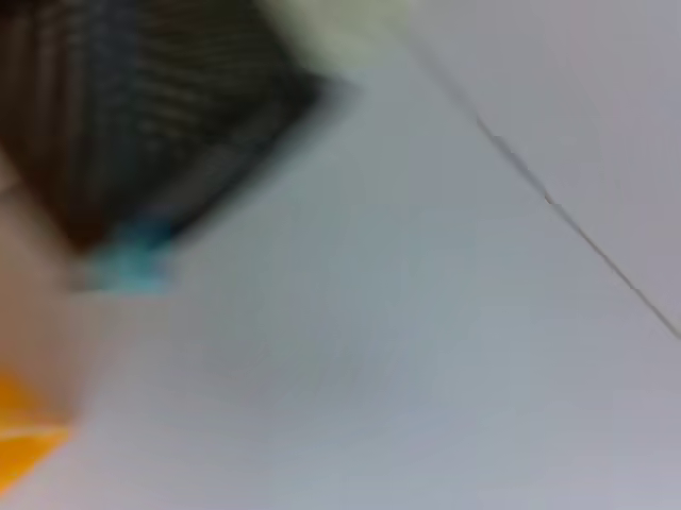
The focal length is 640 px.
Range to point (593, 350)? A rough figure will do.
45 cm
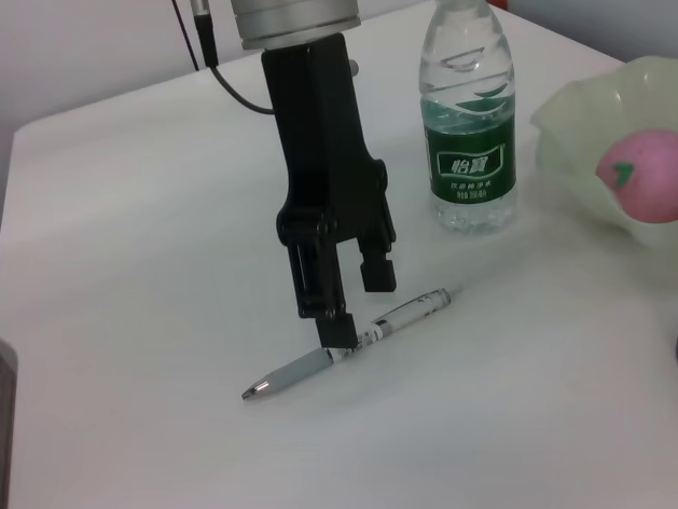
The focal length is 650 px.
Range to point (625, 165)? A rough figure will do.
41 cm
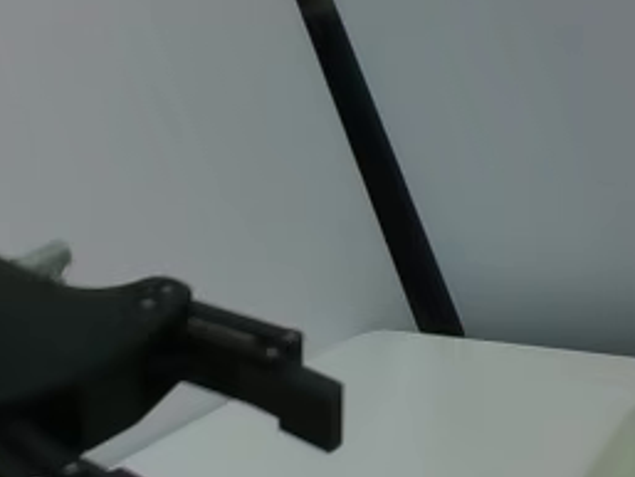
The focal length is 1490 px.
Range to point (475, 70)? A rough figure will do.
86 cm
